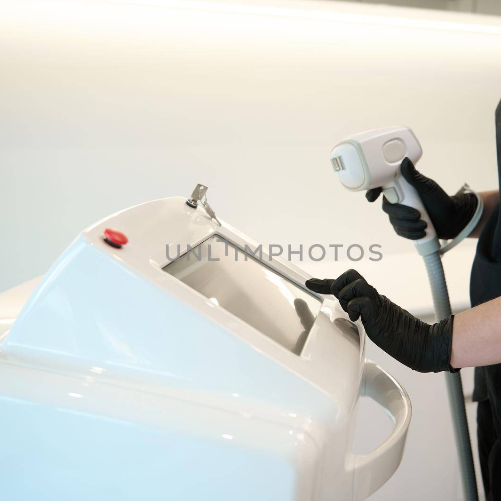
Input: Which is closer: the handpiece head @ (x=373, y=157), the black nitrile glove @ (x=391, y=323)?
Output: the black nitrile glove
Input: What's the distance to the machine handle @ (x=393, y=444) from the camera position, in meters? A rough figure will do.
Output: around 0.67 m
